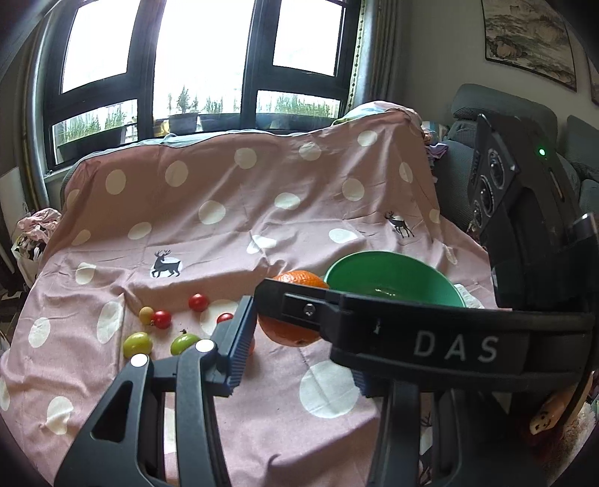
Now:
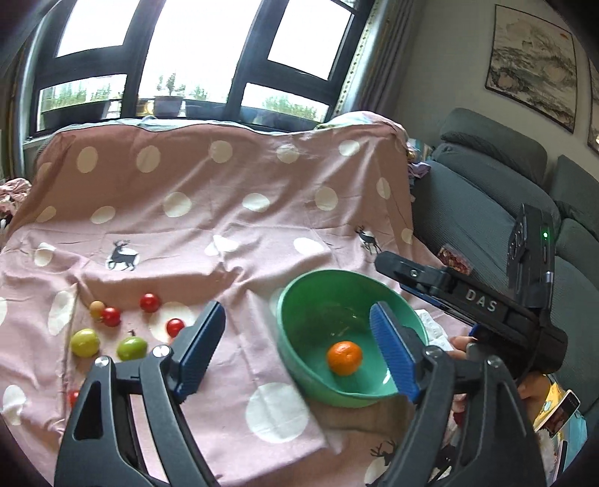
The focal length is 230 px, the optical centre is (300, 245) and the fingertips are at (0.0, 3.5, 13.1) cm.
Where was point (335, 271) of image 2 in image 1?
[371, 252]
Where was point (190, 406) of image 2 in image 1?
[243, 393]
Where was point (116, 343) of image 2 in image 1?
[169, 342]
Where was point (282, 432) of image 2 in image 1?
[335, 407]
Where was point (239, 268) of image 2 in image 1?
[281, 261]
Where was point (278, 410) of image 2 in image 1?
[330, 387]
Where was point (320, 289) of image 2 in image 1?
[359, 271]
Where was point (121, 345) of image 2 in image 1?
[173, 344]
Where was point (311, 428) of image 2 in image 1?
[363, 400]
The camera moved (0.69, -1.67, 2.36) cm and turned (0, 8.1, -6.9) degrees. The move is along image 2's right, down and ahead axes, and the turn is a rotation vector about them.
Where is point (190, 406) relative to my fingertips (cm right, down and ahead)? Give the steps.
Same point in image 1: (243, 393)
Lens distortion: too large to triangulate
Estimated depth ≈ 18.4 cm
Right of the camera ≈ -12.1 cm
Down from the camera ≈ 17.7 cm
Offset = (right, down, depth) − fingertips = (-12.1, 17.7, 18.4) − (0.0, 3.5, 13.1) = (-12.1, 14.2, 5.3) cm
Would the fingertips close on that exact spot? no
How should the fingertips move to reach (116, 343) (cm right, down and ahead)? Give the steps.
Same point in image 1: (169, 342)
Lens distortion: too large to triangulate
Estimated depth ≈ 20.7 cm
Right of the camera ≈ -23.9 cm
Down from the camera ≈ 12.8 cm
Offset = (right, down, depth) − fingertips = (-23.9, 12.8, 20.7) − (0.0, 3.5, 13.1) = (-23.9, 9.3, 7.6) cm
Would the fingertips close on that exact spot? no
